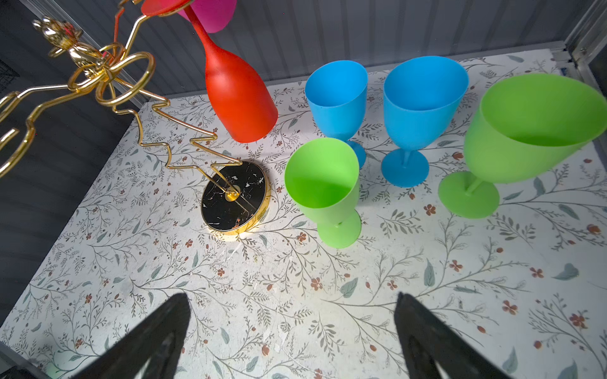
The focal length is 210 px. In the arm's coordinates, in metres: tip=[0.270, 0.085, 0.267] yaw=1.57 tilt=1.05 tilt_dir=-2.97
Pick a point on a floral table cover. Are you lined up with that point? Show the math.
Floral table cover: at (291, 303)
Spot straight below the gripper: (342, 318)
Error right in the image ~ -0.076 m
Error up in the image ~ 0.021 m
Image right, in the arm's axes = (cos(yaw), sin(yaw)) = (cos(1.57), sin(1.57)) = (0.001, 1.000)
Image up, in the arm's axes = (-sin(yaw), cos(yaw)) = (-1.000, 0.001)
Move = error right * image right + error up * image up = -0.076 * (0.001, 1.000) + 0.021 * (-1.000, 0.001) = (-0.021, -0.076) m
Target = tip + move = (0.270, 0.085) + (-0.021, -0.076) = (0.249, 0.009) m
Length of the move = sqrt((-0.021)**2 + (-0.076)**2) = 0.079 m
Lined up (within 0.02 m)? 0.079 >= 0.02, so no
